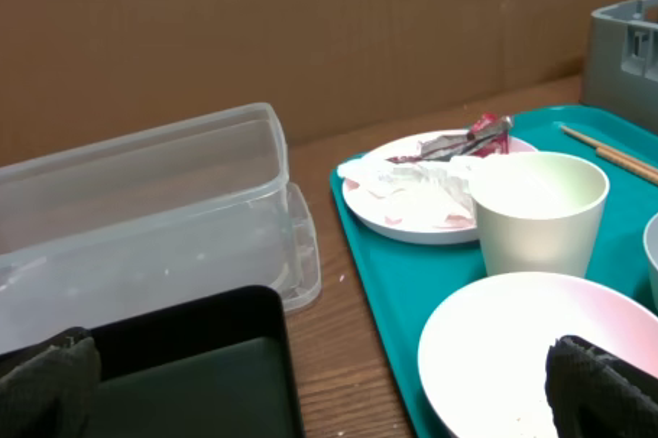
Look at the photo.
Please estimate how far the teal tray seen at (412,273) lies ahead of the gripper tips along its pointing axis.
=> 22 centimetres
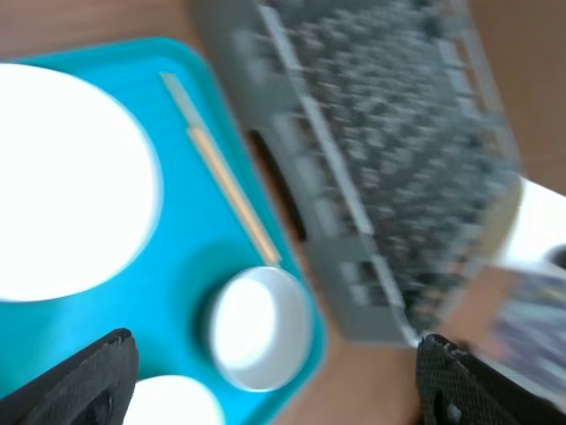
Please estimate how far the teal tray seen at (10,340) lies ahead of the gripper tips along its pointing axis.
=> 15 centimetres
